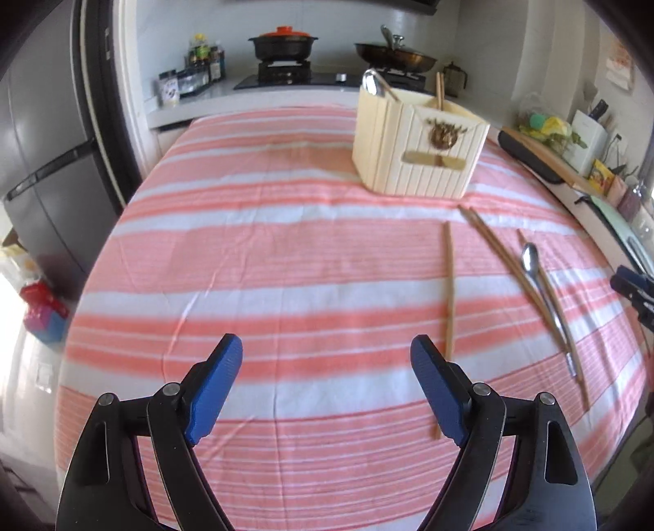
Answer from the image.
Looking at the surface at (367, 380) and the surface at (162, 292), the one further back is the surface at (162, 292).
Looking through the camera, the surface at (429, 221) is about 10.9 inches away.
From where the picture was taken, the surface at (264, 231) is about 9.9 inches away.
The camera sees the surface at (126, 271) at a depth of 8.0 inches.
